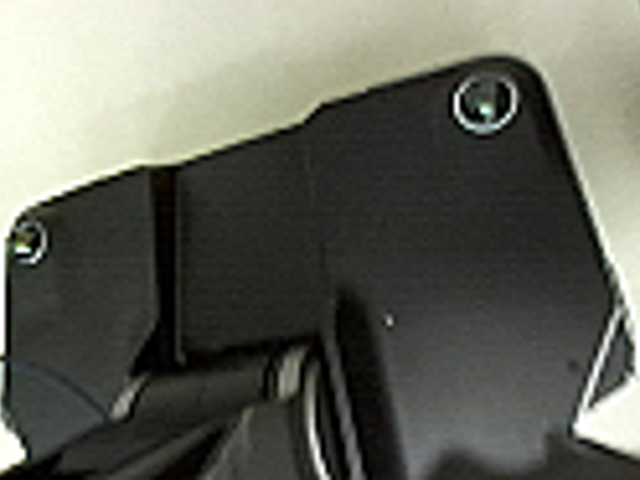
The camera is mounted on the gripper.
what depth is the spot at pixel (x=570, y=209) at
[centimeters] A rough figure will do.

39 centimeters

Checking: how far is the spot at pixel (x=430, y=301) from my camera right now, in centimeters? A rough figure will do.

41 centimeters

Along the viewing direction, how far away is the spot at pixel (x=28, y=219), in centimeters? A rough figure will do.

58 centimeters

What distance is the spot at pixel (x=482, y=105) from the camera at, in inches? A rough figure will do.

16 inches

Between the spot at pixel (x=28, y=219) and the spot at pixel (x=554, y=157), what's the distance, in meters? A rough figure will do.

0.59 meters

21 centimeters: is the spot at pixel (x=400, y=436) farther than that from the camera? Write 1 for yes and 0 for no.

1

